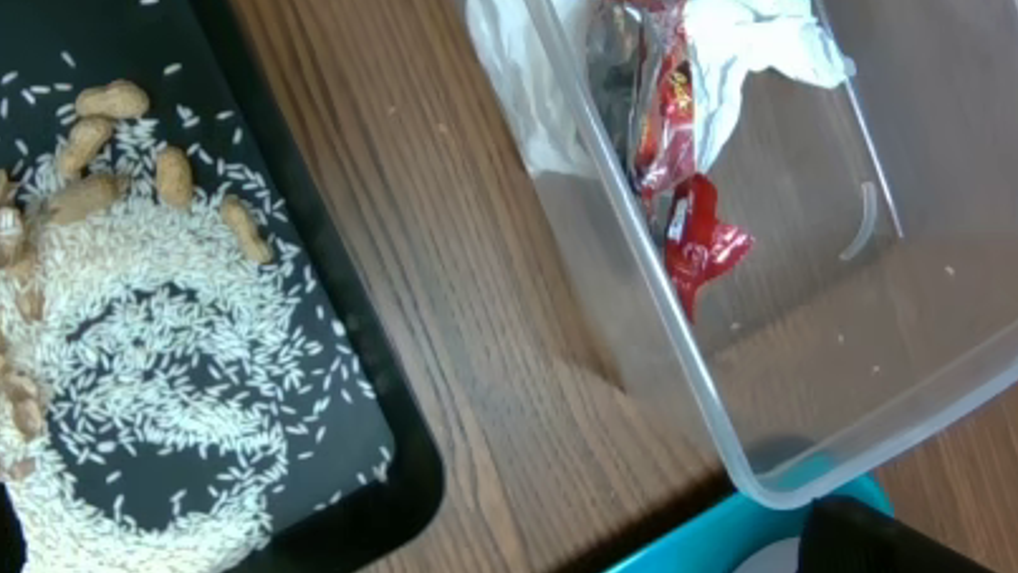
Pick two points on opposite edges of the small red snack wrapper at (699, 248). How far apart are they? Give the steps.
True span ~ 2.9 cm
Endpoints: (670, 225), (726, 271)
Apparent span = sqrt((726 - 670)**2 + (271 - 225)**2) = 72 px
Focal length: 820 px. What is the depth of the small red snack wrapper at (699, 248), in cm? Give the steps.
Distance from the camera = focal length * true span / apparent span = 820 * 2.9 / 72 = 33.0 cm
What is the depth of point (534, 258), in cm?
35.1
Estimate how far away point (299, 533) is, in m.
0.328
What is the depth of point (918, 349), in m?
0.401
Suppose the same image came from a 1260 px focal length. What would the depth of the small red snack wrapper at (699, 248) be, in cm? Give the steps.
Distance from the camera = focal length * true span / apparent span = 1260 * 2.9 / 72 = 50.8 cm
